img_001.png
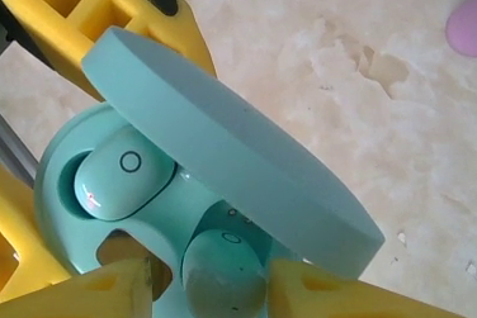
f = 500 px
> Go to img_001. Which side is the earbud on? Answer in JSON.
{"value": "left"}
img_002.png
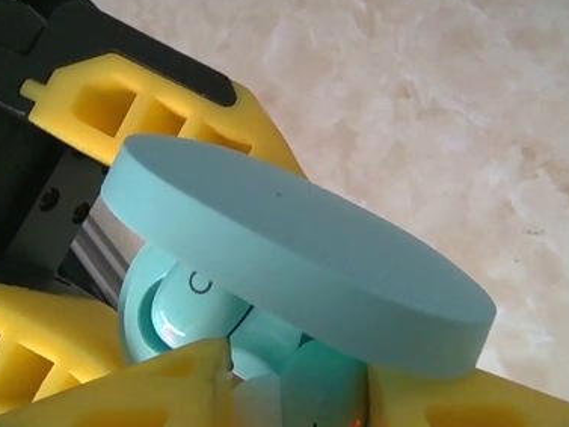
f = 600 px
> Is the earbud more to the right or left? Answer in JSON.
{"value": "left"}
